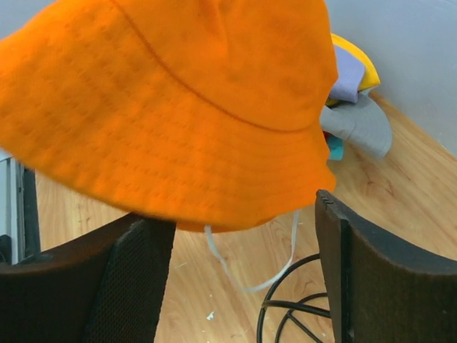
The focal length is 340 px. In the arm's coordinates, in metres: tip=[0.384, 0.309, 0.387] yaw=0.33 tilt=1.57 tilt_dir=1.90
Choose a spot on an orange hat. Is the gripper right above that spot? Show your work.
Orange hat: at (100, 121)
Spot straight below the gripper: below the picture
Offset right in the picture ≈ -0.032 m
Offset up in the picture ≈ -0.014 m (as if seen from straight overhead; perspective puts the point's pixel above the landing spot)
Picture right, in the arm's axes = (cos(yaw), sin(yaw)) = (cos(0.33), sin(0.33)) = (0.946, 0.324)
Picture up, in the arm's axes = (-sin(yaw), cos(yaw)) = (-0.324, 0.946)
Move = offset right * picture right + offset up * picture up = -0.032 * (0.946, 0.324) + (-0.014) * (-0.324, 0.946) = (-0.026, -0.024) m
Target = tip + move = (0.384, 0.309) + (-0.026, -0.024) = (0.358, 0.285) m
Length of the move = sqrt((-0.026)^2 + (-0.024)^2) = 0.035 m
Lined up (within 0.02 m)? 0.035 >= 0.02, so no
